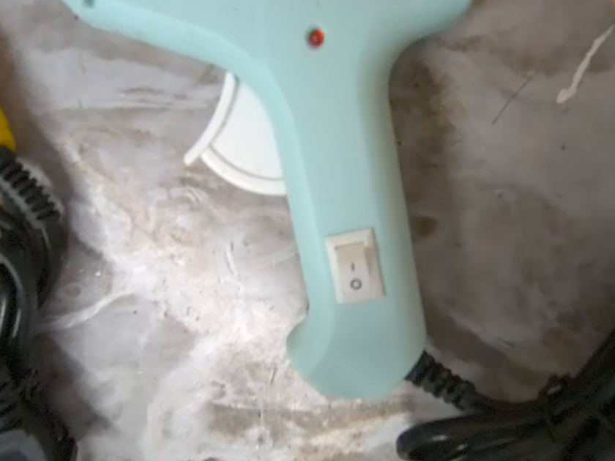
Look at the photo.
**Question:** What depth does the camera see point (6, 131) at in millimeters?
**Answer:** 135

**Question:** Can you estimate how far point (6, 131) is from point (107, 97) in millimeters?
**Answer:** 28

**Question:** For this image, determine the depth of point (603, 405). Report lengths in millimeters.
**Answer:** 105

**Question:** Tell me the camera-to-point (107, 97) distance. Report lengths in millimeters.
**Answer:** 134

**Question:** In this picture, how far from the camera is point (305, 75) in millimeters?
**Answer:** 99

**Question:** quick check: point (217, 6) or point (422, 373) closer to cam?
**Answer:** point (217, 6)

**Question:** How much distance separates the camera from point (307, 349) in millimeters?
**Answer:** 114

